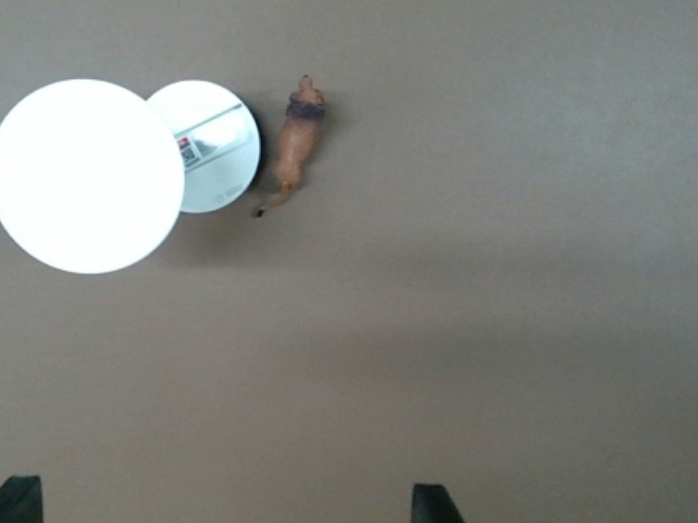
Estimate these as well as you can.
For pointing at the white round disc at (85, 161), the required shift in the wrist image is up.
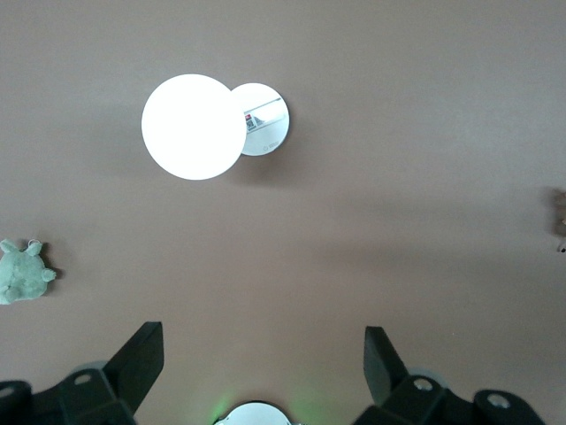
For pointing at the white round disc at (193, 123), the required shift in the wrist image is up.
